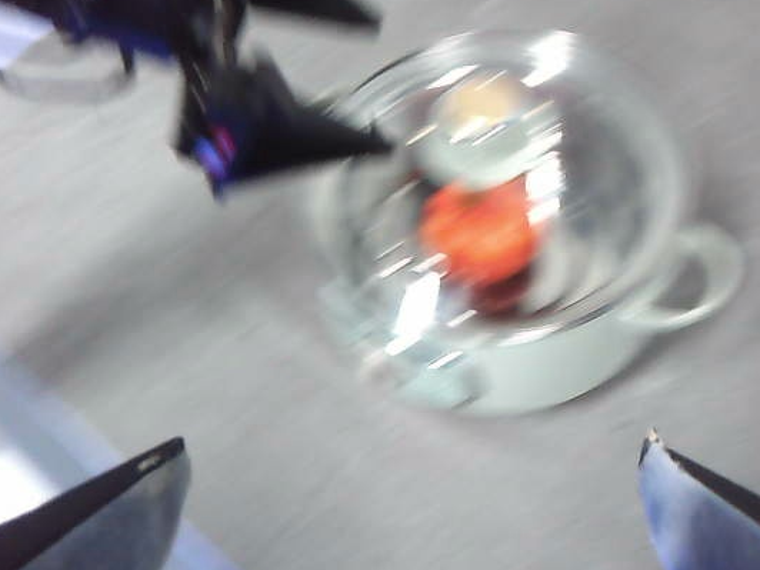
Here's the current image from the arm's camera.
- the lid lateral position vs fingertips (cm): 7.3 right
- gripper advance to level with the lid (cm): 31.9
